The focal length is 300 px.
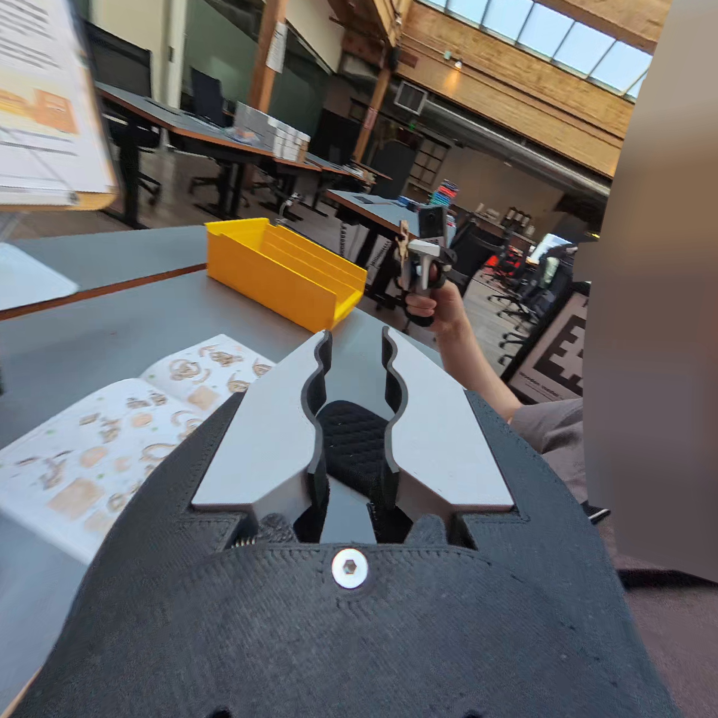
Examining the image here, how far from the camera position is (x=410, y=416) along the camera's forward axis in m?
0.085

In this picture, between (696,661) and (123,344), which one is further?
(123,344)

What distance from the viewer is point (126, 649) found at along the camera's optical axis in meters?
0.042

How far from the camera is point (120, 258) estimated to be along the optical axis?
542mm

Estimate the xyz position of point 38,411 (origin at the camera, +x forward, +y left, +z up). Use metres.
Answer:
(0.292, 0.311, -0.051)

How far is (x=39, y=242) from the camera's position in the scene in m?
0.484

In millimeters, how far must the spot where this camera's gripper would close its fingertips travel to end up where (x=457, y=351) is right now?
384

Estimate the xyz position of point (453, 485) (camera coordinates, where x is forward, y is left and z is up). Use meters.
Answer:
(0.067, -0.021, -0.028)

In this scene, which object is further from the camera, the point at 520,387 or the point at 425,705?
the point at 520,387

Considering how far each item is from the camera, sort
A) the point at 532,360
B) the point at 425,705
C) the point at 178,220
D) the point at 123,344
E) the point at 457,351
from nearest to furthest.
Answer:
the point at 425,705 < the point at 123,344 < the point at 457,351 < the point at 532,360 < the point at 178,220

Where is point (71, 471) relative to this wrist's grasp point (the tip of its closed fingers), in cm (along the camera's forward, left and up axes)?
(10.6, 24.7, -11.1)

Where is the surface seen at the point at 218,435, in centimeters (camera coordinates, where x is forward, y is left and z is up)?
(8.0, 3.7, -2.0)

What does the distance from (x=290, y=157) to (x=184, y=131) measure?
1.477 meters

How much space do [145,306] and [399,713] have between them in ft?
1.849

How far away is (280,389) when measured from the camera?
0.095 meters

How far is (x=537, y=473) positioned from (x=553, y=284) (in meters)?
3.867

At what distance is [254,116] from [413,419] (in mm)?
3609

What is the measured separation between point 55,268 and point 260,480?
60.4 centimetres

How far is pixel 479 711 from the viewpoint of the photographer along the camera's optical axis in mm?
37

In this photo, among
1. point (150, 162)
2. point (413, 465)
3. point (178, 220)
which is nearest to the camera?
point (413, 465)

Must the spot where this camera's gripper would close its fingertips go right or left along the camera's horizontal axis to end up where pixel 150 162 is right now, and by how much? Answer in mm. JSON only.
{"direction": "left", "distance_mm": 2557}

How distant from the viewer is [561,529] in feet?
0.194

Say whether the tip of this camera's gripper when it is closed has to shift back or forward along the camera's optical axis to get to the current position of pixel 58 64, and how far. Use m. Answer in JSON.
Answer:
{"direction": "forward", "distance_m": 0.178}

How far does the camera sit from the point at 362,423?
0.433m

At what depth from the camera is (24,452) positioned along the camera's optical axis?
0.256 meters

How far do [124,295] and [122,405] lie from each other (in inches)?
9.67

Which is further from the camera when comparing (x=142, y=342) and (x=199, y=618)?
(x=142, y=342)
